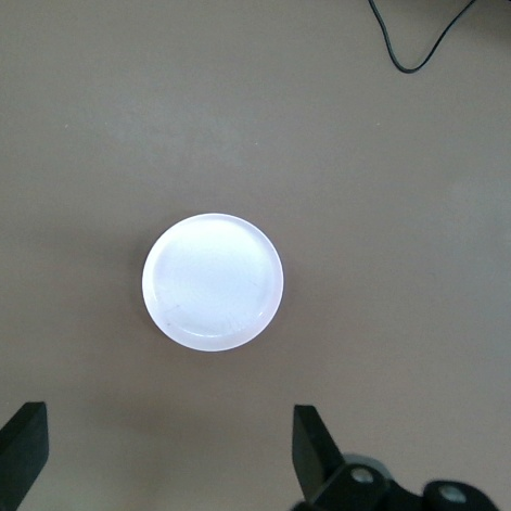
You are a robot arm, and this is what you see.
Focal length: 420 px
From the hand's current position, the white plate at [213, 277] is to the right.
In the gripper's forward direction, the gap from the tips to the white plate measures 0.40 meters.
